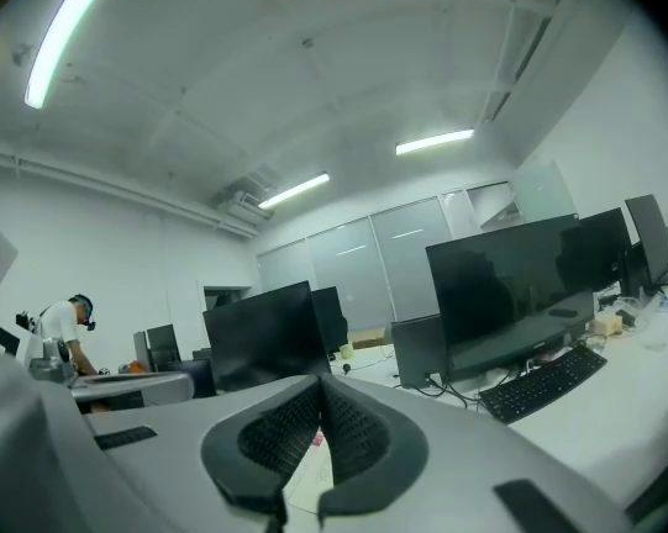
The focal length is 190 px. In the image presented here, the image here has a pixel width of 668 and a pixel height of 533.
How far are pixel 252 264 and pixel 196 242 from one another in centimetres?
136.3

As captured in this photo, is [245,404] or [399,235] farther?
[399,235]

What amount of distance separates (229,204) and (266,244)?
1.194 meters

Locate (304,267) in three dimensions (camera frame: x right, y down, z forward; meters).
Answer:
(-0.592, 0.010, 3.724)

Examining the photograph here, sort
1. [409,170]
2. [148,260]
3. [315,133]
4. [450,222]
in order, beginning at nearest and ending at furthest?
[148,260], [315,133], [450,222], [409,170]

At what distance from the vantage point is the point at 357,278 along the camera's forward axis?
133.69 inches

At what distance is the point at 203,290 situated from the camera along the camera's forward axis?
9.209ft

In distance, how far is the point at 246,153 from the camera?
2736mm

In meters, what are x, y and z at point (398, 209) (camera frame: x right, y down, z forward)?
(1.183, -1.062, 3.349)

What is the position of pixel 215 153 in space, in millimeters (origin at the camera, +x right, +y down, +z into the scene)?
(-1863, -1868, 2472)

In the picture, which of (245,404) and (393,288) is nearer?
(245,404)

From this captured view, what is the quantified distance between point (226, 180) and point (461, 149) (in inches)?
182.60

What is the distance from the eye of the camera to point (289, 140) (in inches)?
110.01

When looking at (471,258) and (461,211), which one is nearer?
(471,258)

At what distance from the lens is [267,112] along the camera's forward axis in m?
2.183

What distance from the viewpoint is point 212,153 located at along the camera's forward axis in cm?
245.1

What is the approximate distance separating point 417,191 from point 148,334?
4.561 metres

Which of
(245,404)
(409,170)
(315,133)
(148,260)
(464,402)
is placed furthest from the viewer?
(409,170)

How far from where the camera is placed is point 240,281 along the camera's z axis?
12.168ft

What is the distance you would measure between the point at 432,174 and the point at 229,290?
4.753m

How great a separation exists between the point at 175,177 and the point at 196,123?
1177 millimetres

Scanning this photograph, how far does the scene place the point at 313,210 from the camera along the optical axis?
151.49 inches

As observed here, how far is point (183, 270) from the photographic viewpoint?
8.431 ft
